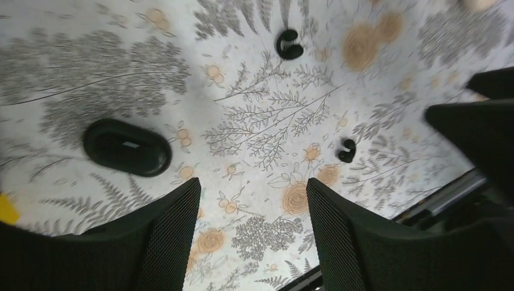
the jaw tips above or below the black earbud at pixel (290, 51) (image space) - Below
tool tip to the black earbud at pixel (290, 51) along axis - 13.7cm
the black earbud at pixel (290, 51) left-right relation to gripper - Right
